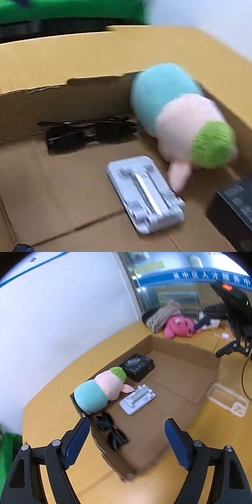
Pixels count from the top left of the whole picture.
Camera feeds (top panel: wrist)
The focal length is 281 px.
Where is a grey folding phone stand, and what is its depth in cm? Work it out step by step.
Pixel: (147, 194)
Edge pixels: (123, 205), (166, 182)
Size in the image = sqrt((166 - 123)^2 + (205 - 182)^2) = 49 px
Physical size: about 5.9 cm
Distance = focal length * physical size / size in the image = 281 * 5.9 / 49 = 33.8 cm
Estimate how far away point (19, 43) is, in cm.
59.9
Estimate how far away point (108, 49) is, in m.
0.65
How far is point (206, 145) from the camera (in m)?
0.32
